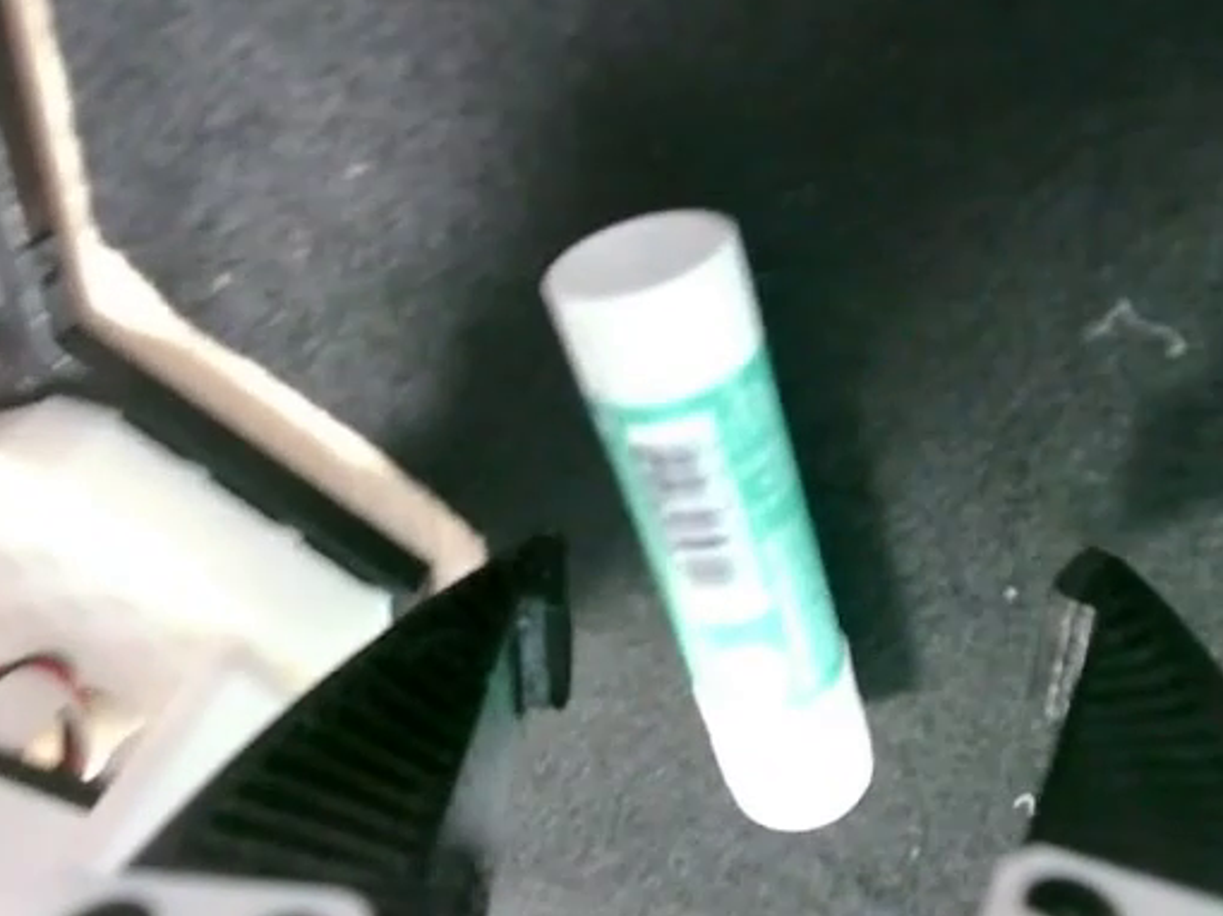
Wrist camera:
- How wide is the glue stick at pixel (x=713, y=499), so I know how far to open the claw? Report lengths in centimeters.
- 2.0 cm
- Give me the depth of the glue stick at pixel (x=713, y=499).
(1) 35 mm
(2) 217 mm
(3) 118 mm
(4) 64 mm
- (3)
